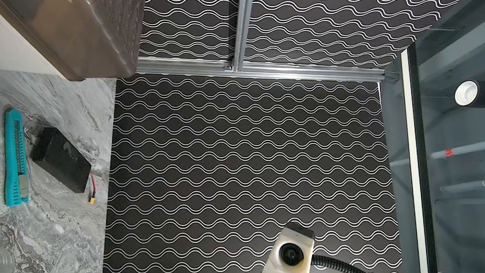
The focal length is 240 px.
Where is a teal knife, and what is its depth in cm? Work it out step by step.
Location: (16, 159)
Edge pixels: (16, 109), (16, 205)
Size in the image = 205 - 109 = 96 px
True size ≈ 14.4 cm
Depth = focal length × true size / size in the image = 240 × 14.4 / 96 = 36.0 cm
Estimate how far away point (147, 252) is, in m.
0.737
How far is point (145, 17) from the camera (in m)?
0.644
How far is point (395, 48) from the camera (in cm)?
77.1
